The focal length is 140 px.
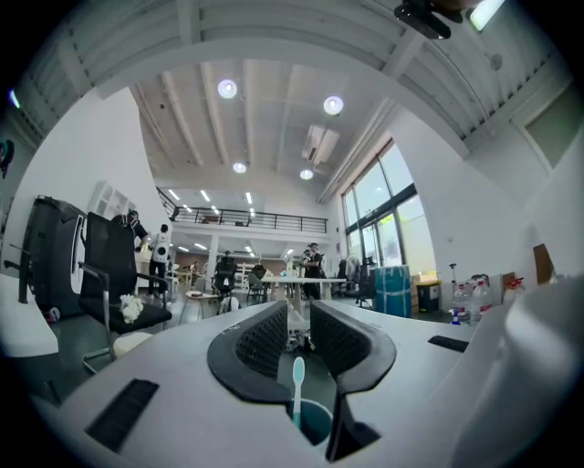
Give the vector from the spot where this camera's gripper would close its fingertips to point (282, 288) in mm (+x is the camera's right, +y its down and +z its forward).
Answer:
(-98, 318, 778)

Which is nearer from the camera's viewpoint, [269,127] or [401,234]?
[401,234]

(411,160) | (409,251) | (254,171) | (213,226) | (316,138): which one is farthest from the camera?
(254,171)

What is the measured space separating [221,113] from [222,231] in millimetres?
4482

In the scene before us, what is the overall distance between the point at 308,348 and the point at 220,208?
681.7 cm

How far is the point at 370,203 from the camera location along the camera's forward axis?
4122 mm

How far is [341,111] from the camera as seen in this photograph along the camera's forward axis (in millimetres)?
3407

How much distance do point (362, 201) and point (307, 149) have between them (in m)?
2.651

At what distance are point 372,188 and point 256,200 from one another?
16.001 ft

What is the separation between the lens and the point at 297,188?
652.3 centimetres

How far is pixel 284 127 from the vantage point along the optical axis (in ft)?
13.582

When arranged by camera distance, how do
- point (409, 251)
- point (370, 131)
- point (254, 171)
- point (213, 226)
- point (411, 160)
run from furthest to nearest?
point (254, 171) → point (213, 226) → point (370, 131) → point (409, 251) → point (411, 160)

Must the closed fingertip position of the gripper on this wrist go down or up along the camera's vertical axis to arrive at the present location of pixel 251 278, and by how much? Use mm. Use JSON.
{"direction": "down", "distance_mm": 1215}

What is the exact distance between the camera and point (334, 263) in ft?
18.585

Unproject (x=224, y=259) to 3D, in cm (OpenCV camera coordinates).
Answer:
(-169.2, 61.6, 301.6)

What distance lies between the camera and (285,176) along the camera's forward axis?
6.459 meters

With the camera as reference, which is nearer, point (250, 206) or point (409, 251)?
point (409, 251)

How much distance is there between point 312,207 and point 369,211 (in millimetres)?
2916

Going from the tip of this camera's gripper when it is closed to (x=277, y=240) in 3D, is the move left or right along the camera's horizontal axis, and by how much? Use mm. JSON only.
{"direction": "left", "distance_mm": 768}

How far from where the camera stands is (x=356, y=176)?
466.3 cm

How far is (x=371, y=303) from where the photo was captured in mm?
2338

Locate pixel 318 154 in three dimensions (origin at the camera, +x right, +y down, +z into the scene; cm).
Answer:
(80.9, -288.1, 460.4)

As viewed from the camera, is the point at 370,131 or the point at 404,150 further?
the point at 370,131

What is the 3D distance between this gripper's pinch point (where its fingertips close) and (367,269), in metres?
2.979

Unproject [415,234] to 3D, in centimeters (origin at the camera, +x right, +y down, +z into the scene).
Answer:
(280.8, 3.3, 264.5)

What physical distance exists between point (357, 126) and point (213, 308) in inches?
258.15

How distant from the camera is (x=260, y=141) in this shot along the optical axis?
4.825 metres
